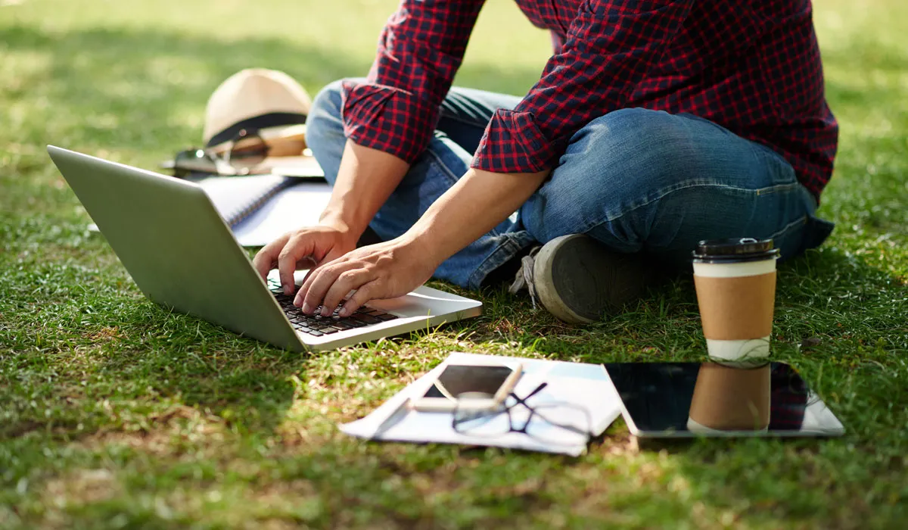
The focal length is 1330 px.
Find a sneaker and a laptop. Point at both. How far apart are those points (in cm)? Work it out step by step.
Sneaker: at (581, 279), depth ≈ 133.4 cm
Laptop: at (218, 262), depth ≈ 118.7 cm
Gap in the image plane ≈ 34.0 cm
Depth gap = 133.4 - 118.7 = 14.7 cm
Straight-line distance = √(gap in the image plane² + depth gap²) = √(34.0² + 14.7²) = 37.0 cm
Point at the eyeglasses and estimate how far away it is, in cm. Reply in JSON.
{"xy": [526, 419], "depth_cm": 110.2}
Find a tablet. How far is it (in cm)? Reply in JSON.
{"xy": [719, 401], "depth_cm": 111.8}
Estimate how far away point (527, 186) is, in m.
1.341
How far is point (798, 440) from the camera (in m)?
1.074
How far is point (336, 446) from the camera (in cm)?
108.2
